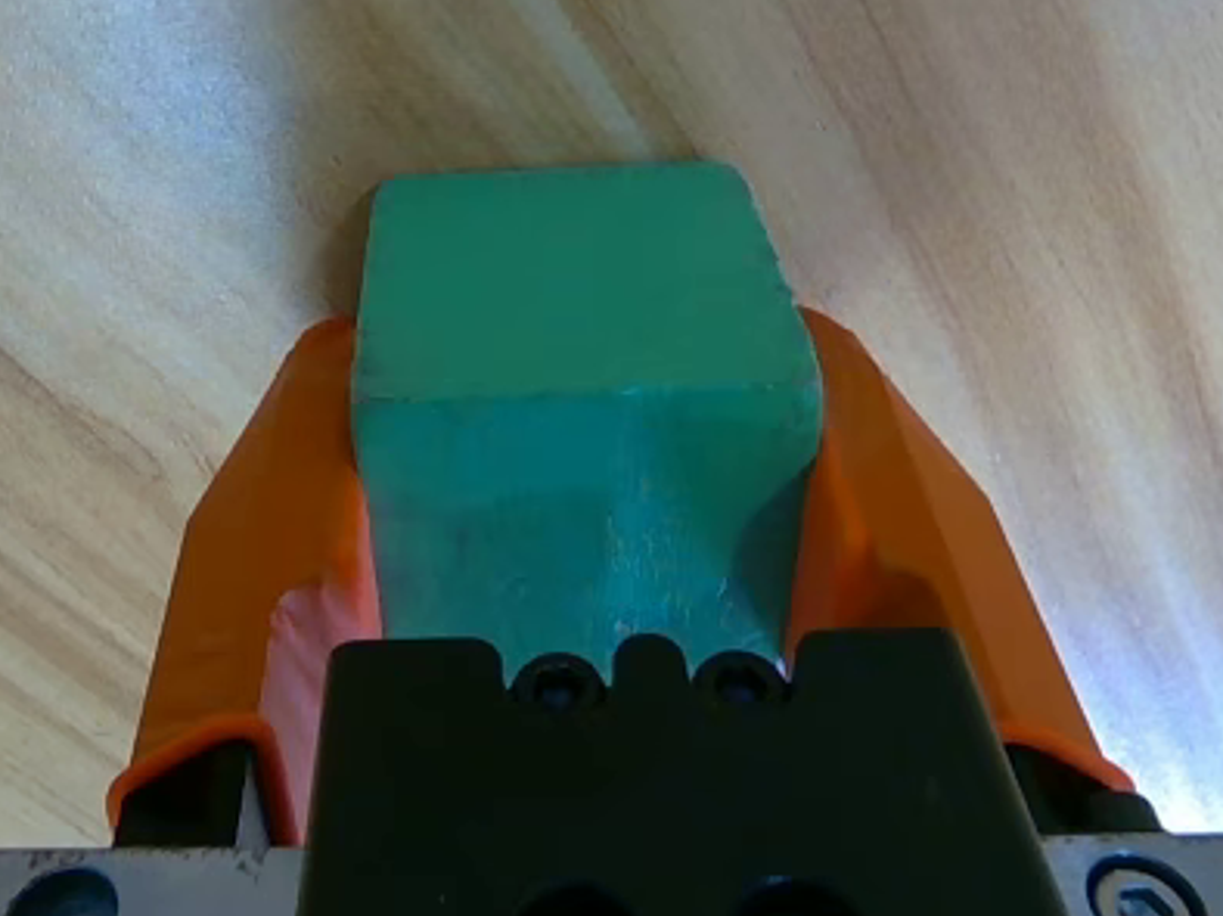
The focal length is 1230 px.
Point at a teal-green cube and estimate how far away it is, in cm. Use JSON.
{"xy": [588, 364], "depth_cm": 10.9}
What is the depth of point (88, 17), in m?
0.125
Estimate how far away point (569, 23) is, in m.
0.128
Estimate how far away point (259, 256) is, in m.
0.142
